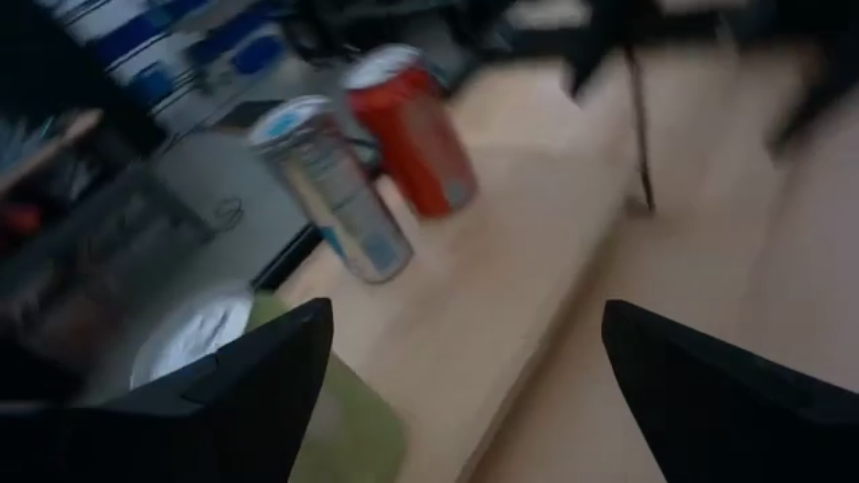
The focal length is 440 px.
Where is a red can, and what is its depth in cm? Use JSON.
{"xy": [395, 91], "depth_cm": 28.5}
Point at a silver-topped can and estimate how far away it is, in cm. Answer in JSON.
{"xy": [297, 140], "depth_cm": 25.1}
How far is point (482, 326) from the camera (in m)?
0.269
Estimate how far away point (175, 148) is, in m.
3.810
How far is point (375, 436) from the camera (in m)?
0.209
